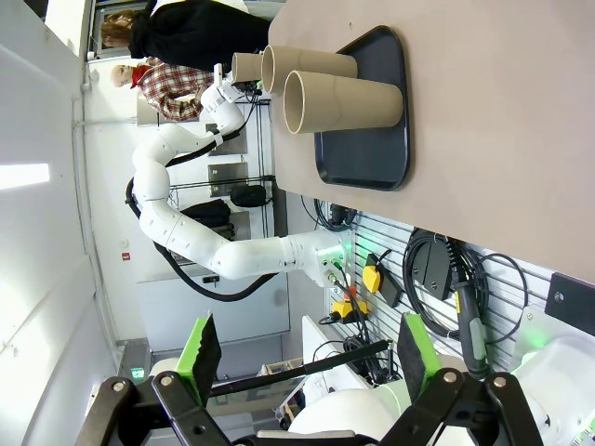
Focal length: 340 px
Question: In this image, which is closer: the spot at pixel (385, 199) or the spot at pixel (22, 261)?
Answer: The spot at pixel (385, 199)

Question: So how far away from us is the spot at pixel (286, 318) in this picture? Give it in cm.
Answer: 443 centimetres

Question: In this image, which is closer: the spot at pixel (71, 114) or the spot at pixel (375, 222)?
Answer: The spot at pixel (375, 222)

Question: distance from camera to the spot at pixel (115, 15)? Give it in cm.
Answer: 159 centimetres

